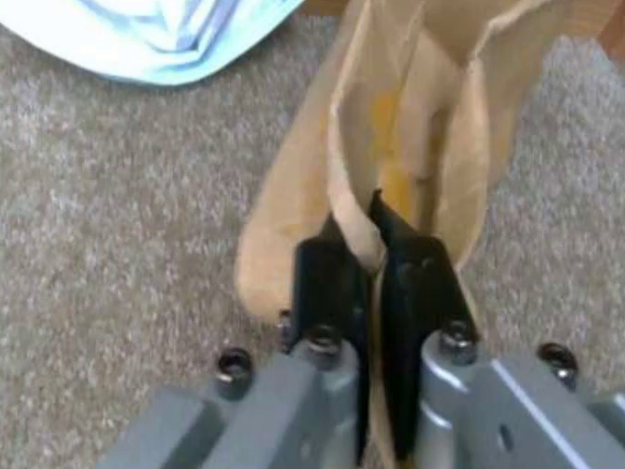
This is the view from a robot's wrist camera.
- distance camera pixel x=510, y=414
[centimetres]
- about 7.4 centimeters
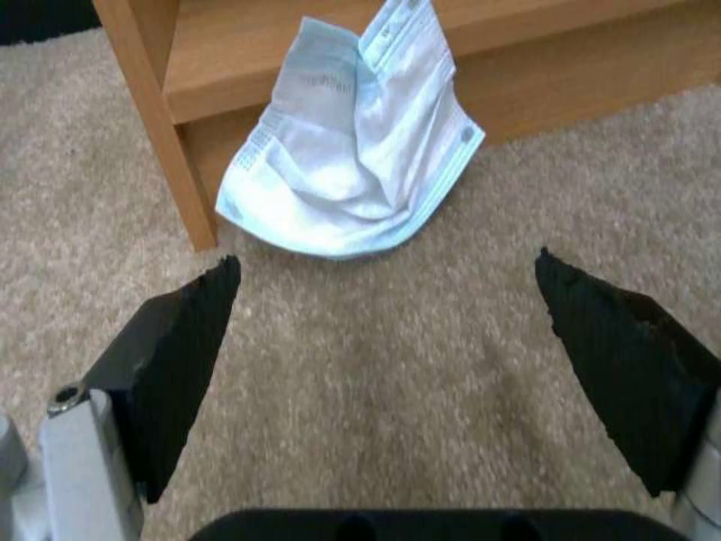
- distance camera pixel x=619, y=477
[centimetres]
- about 14.1 centimeters
